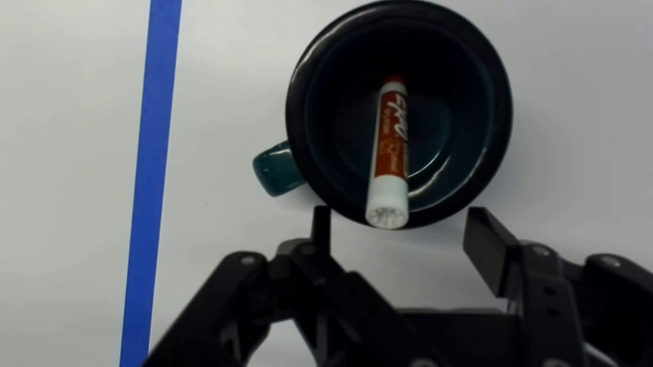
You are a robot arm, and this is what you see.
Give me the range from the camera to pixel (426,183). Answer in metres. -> 0.202 m
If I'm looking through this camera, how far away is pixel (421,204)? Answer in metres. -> 0.177 m
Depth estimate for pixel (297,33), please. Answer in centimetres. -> 25.8 cm
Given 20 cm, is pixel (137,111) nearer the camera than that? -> no
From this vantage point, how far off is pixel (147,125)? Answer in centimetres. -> 27.9 cm
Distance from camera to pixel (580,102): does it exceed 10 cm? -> yes
